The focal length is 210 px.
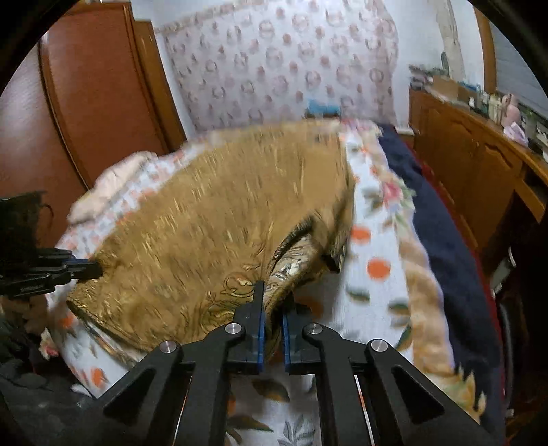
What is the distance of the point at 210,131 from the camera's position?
2.091 m

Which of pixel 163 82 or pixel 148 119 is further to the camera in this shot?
pixel 163 82

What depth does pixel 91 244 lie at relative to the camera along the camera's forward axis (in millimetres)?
290

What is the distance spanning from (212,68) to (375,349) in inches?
92.10

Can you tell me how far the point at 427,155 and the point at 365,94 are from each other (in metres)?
0.768

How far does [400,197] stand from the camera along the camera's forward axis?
60.2cm

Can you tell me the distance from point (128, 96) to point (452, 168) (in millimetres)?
2082

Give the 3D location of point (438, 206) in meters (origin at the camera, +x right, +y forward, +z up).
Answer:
(0.526, 0.539, 0.096)

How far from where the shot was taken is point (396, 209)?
0.566 metres

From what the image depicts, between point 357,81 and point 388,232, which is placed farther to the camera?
point 357,81

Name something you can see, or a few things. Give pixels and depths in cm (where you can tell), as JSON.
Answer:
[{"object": "navy blanket", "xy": [445, 240], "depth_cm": 45.0}, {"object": "wooden wardrobe", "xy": [86, 103]}]

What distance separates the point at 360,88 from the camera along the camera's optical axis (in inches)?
58.38

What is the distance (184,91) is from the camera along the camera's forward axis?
1772 millimetres

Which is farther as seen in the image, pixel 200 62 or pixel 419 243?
pixel 200 62

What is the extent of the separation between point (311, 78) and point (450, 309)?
78.01 inches

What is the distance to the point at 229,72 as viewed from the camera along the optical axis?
1.597m

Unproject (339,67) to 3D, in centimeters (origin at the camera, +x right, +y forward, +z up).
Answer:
(58.5, 140.5, 147.6)

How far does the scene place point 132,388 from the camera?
0.144 feet
